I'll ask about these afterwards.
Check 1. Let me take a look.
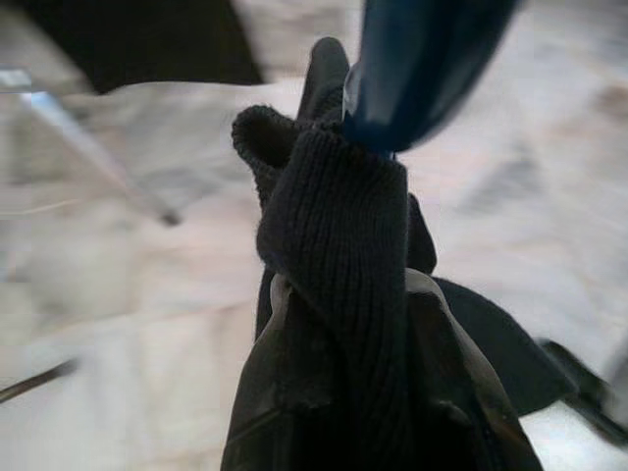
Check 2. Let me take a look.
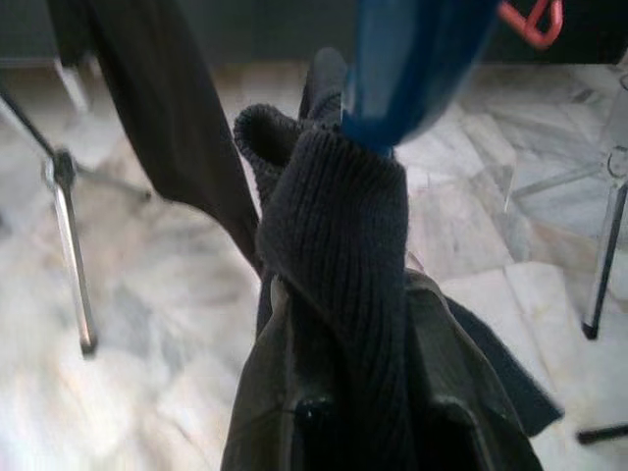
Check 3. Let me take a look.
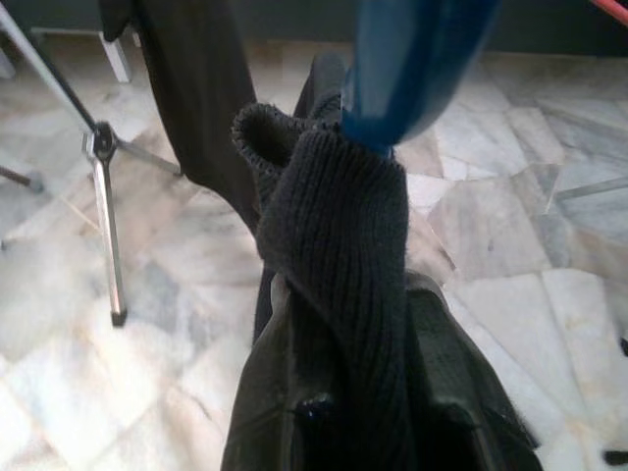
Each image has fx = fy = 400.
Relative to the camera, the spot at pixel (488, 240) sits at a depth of 40.1 inches.
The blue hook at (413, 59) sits 2.9 inches from the camera.
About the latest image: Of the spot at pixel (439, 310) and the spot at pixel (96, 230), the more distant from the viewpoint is the spot at pixel (96, 230).
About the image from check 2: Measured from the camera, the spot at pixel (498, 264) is 39.9 inches away.
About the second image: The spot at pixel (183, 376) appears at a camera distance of 31.6 inches.
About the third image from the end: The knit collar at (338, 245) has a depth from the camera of 2.4 inches.
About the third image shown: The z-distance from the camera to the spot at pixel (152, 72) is 25.6 inches.
